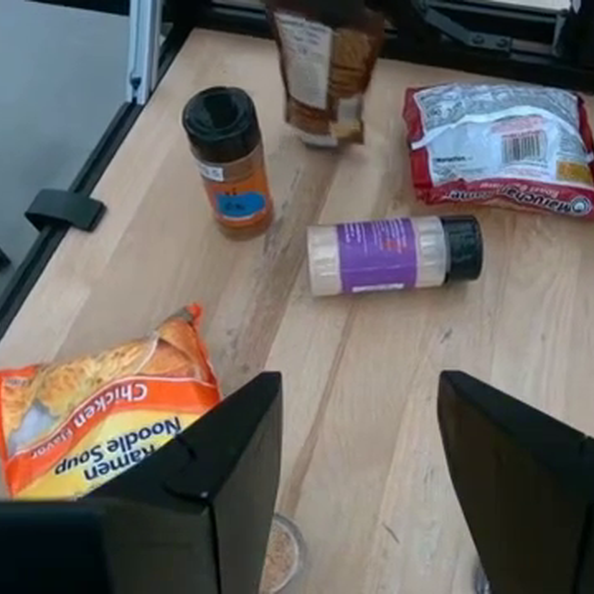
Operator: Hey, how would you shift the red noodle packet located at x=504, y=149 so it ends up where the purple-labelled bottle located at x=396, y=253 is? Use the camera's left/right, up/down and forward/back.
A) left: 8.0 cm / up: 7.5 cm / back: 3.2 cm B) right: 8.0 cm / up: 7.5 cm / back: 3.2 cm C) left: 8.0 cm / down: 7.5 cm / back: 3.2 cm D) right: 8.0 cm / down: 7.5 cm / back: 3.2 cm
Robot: C
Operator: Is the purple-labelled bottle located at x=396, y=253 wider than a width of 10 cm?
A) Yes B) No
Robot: B
